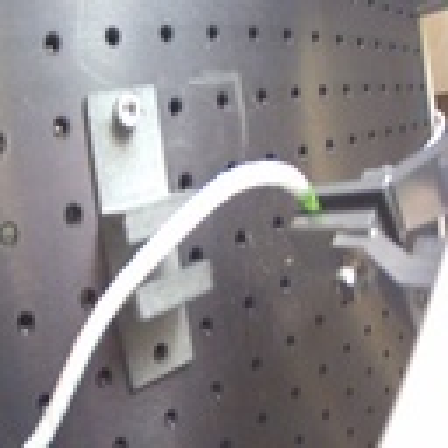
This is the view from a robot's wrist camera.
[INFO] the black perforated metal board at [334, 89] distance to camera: 216 mm
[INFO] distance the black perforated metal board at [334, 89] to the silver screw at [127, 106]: 136 mm
